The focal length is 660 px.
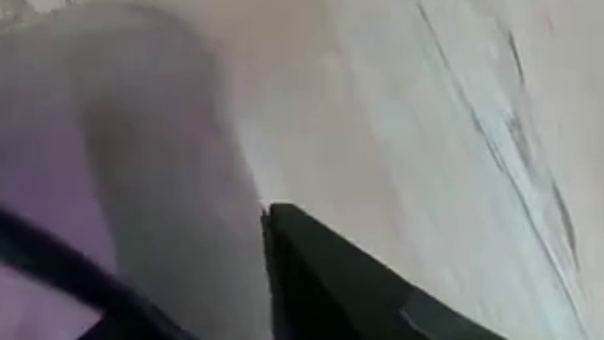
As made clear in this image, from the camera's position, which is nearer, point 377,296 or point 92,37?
point 377,296

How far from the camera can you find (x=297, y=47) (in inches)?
7.45

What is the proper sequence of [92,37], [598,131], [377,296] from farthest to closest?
[598,131] > [92,37] > [377,296]

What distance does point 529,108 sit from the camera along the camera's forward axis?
0.202 m

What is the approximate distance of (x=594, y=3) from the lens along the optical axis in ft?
0.626

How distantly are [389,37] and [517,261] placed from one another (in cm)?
8.4

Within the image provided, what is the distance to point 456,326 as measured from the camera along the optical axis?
7.0 centimetres

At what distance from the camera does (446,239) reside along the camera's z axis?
21.7cm

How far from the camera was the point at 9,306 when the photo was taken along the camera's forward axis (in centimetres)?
21.9

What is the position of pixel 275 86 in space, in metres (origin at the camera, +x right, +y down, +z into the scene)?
(-0.008, -0.025, 0.193)

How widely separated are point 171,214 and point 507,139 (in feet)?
0.338

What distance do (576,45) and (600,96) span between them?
1.7cm

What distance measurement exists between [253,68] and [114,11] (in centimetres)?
4.3

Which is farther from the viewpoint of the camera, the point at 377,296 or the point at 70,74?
the point at 70,74

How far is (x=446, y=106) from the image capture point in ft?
0.655

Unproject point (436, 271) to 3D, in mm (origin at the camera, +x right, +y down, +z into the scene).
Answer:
(41, 32, 222)

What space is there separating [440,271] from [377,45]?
0.252 ft

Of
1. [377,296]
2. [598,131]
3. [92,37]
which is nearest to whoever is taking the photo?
[377,296]

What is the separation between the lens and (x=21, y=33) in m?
0.180

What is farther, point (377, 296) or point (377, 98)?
point (377, 98)

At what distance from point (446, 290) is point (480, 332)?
0.160 m

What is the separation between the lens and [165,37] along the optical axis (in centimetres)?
18.4

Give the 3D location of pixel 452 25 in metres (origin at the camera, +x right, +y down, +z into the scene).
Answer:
(0.041, -0.041, 0.190)
